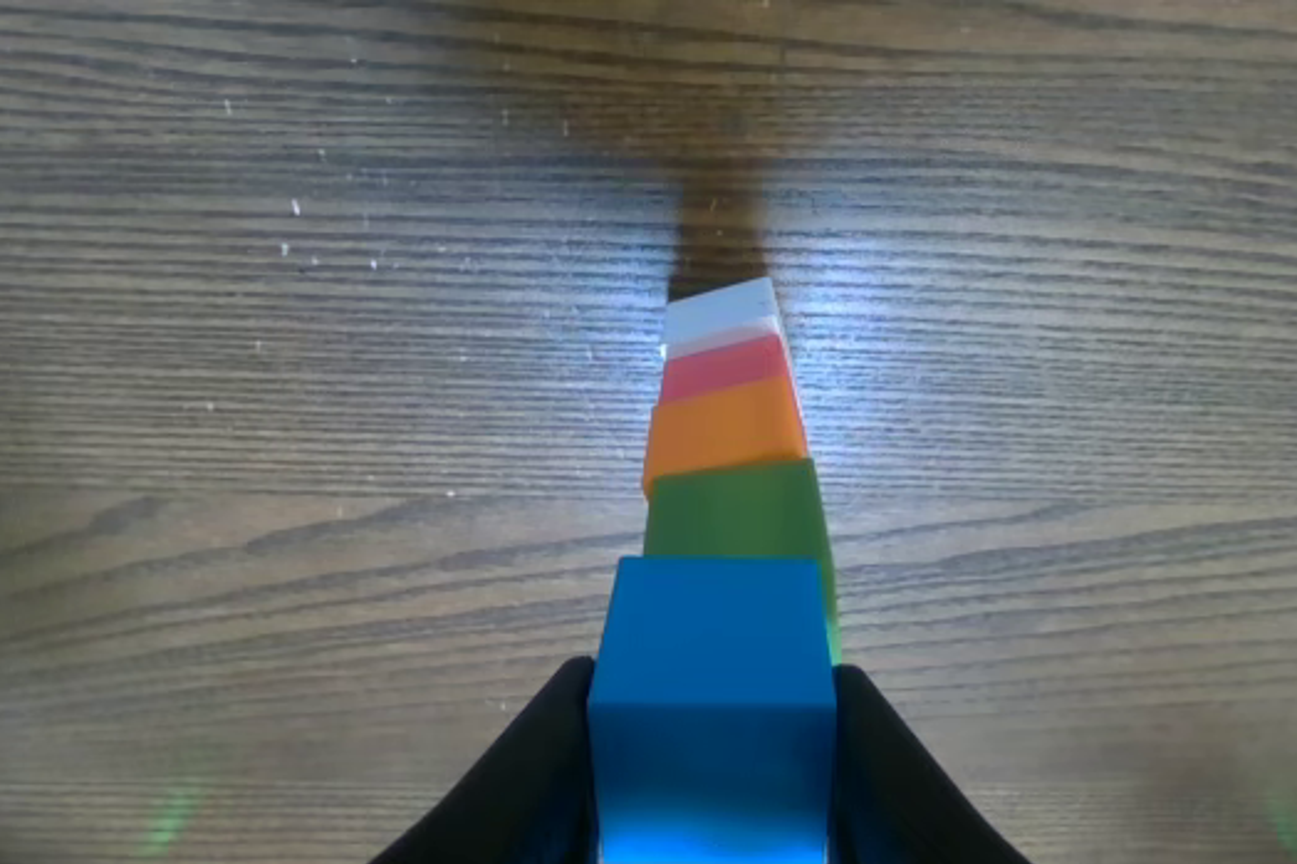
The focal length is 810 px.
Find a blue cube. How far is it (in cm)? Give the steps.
Pixel: (714, 706)
Edge pixels: (590, 712), (835, 712)
Size in pixels = 835 − 590 = 245 px
Actual size ≈ 2.4 cm
Depth = focal length × actual size / size in pixels = 810 × 2.4 / 245 = 7.9 cm
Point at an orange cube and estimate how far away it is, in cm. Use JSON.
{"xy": [748, 419], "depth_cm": 14.5}
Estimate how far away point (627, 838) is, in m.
0.067
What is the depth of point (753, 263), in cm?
19.1
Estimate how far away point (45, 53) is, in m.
0.169
